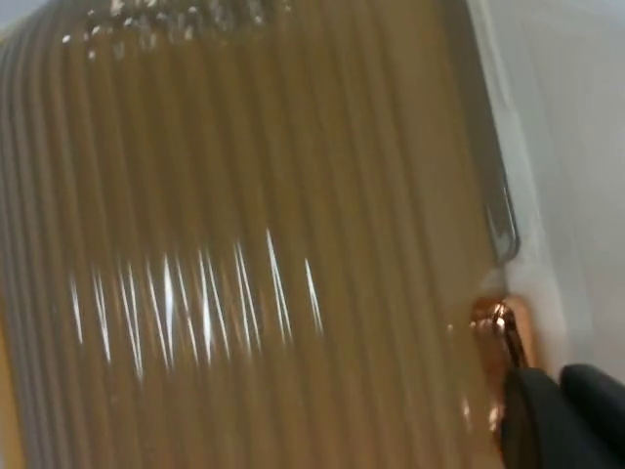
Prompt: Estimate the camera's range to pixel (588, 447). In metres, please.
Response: 0.110 m

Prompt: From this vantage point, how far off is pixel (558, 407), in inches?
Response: 4.8 in

